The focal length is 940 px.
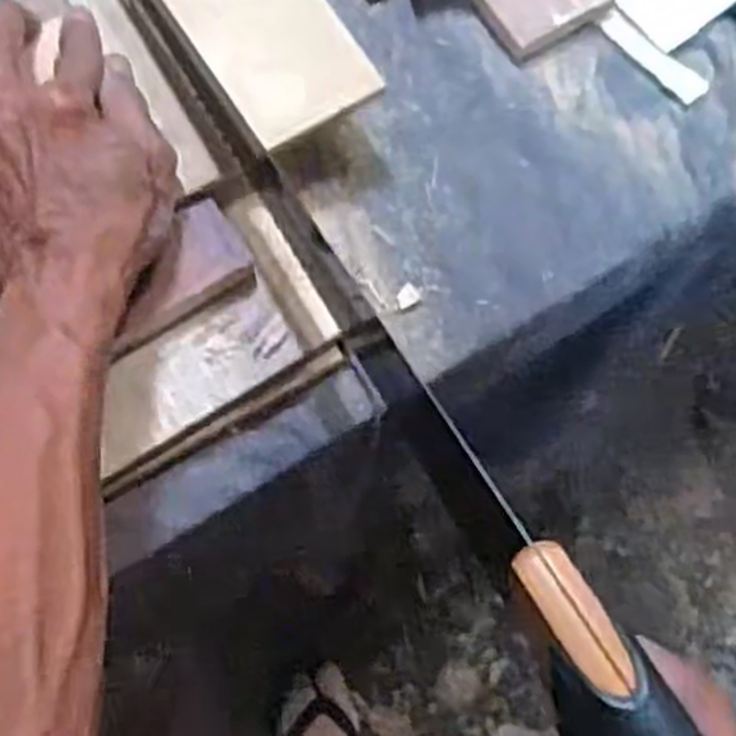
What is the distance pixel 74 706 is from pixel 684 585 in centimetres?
108.5

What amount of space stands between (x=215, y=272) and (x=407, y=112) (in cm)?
15.0

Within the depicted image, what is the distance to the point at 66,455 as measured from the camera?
0.321 metres

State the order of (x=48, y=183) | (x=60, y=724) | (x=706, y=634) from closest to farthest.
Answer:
(x=60, y=724) < (x=48, y=183) < (x=706, y=634)

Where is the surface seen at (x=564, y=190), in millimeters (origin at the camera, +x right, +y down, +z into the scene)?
(103, -94, 504)

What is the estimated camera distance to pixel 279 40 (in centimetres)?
46.3

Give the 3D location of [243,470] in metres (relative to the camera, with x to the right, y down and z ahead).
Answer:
(-0.062, 0.051, 0.465)

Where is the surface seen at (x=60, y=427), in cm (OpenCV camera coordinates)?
(-10.7, 2.1, 32.4)

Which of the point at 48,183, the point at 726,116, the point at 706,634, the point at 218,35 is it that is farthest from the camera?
the point at 706,634

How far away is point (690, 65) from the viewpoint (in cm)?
52.4

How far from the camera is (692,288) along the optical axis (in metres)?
1.266

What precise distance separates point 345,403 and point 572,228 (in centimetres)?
15.1

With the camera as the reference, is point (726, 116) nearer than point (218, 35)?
No

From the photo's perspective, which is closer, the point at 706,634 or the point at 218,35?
the point at 218,35

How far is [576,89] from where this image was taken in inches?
20.30

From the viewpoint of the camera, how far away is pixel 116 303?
14.86 inches

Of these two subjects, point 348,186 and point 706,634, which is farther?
point 706,634

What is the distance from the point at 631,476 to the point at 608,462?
0.128 feet

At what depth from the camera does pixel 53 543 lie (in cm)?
29.3

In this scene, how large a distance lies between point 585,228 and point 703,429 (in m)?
0.836

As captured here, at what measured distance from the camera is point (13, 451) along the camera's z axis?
1.013 ft

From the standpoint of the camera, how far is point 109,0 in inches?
18.05

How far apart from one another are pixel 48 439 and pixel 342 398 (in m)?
0.182
